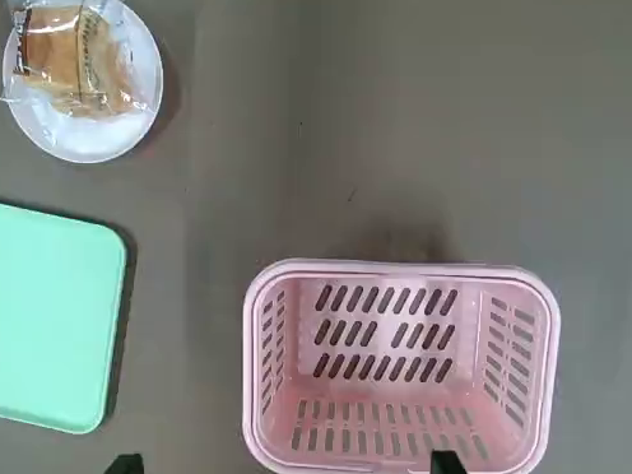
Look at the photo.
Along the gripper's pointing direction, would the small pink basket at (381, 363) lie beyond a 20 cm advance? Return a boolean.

True

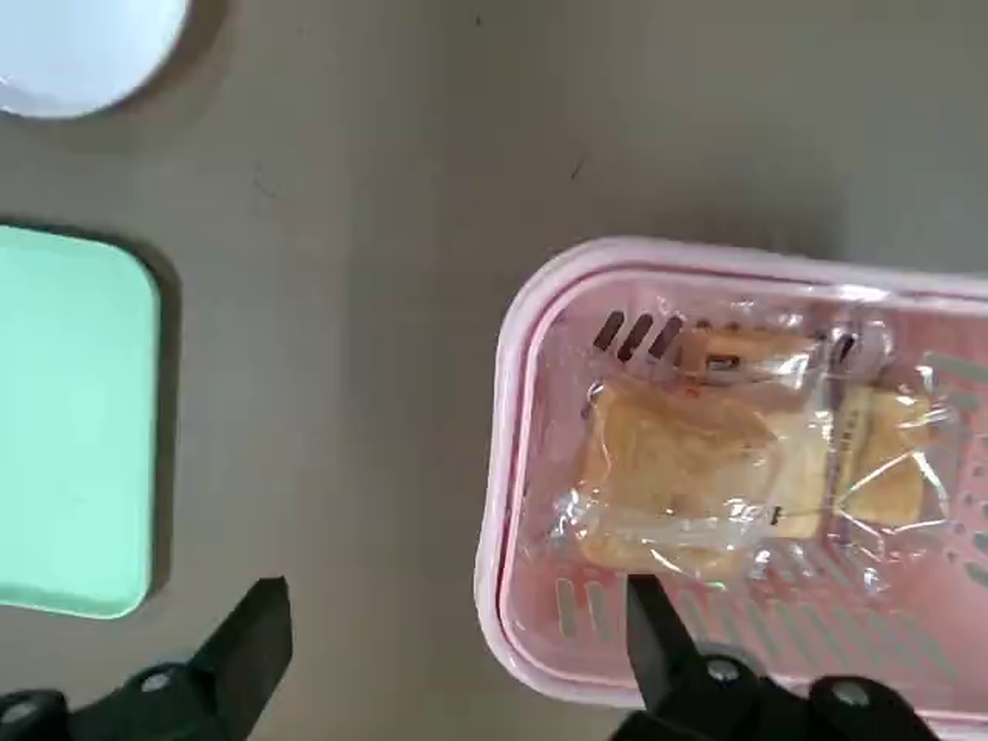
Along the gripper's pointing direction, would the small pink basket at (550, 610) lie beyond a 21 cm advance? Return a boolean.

False

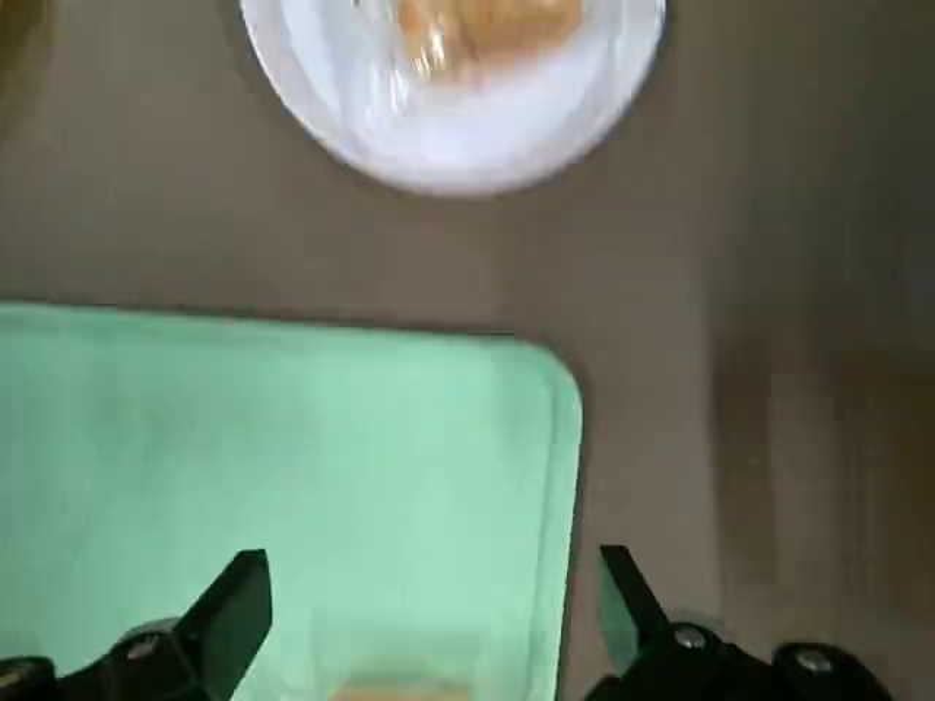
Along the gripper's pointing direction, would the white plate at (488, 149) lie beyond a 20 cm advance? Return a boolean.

False

